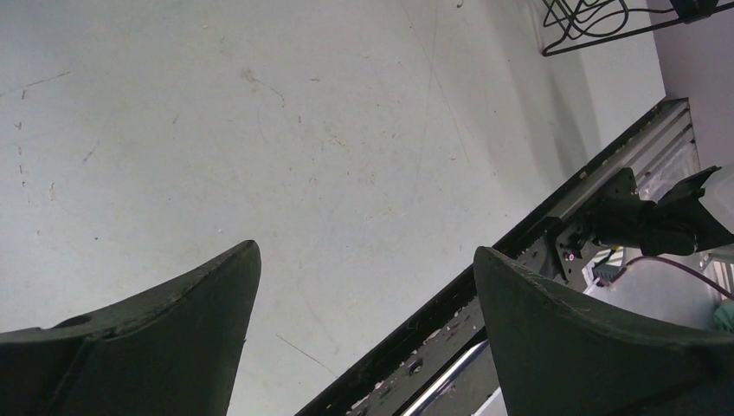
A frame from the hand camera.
Question: How far into the scene is pixel (x=443, y=302), counting from the camera?
a) 0.733m
b) 0.403m
c) 0.222m
d) 0.122m
Answer: b)

Question: From the camera's point of view, is pixel (x=516, y=49) more than 0.19m away?
a) Yes
b) No
Answer: a)

Question: Check whether the distance from the camera to pixel (x=403, y=255) is below 0.47m.
a) Yes
b) No
Answer: a)

